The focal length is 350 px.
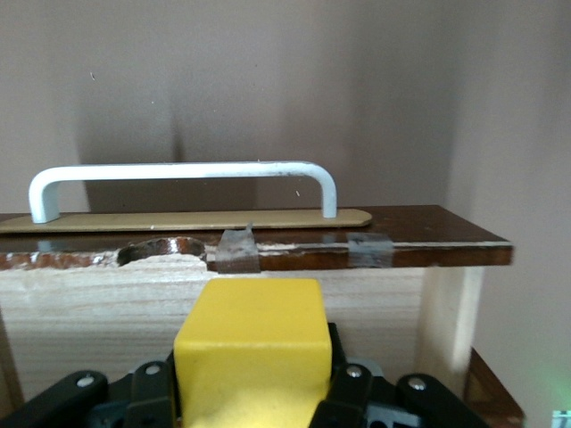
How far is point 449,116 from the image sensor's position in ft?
1.066

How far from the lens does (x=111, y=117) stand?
1.062 feet

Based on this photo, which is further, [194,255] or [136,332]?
[136,332]

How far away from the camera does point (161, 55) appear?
0.308 meters

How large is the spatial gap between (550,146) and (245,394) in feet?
1.214

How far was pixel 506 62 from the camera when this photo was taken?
1.018 feet

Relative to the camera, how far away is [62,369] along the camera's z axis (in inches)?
10.24

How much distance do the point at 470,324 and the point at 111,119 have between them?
1.109 feet

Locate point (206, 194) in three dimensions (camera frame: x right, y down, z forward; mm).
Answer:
(-82, -21, 347)

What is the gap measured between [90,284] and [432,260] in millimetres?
222

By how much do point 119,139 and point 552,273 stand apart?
0.476 metres

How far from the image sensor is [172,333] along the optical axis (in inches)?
9.98

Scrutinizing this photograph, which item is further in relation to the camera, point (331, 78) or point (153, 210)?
point (153, 210)

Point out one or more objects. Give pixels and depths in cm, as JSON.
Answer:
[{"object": "yellow block", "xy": [250, 349], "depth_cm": 11.3}, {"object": "pale wood tray", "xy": [106, 304], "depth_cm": 24.5}, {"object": "white loop handle", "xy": [183, 174], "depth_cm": 19.4}]

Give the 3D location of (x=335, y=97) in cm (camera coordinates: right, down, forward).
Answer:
(4.5, -10.9, 32.0)

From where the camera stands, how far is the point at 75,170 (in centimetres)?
19.1

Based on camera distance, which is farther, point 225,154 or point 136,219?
point 225,154

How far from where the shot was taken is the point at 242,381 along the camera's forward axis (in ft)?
0.377
